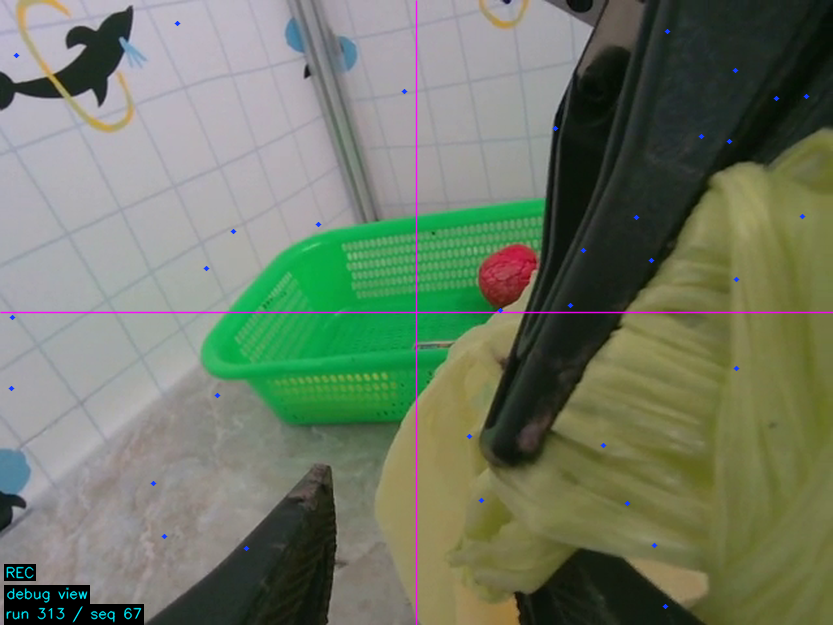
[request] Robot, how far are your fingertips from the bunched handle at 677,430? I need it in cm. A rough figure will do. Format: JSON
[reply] {"value_cm": 6}
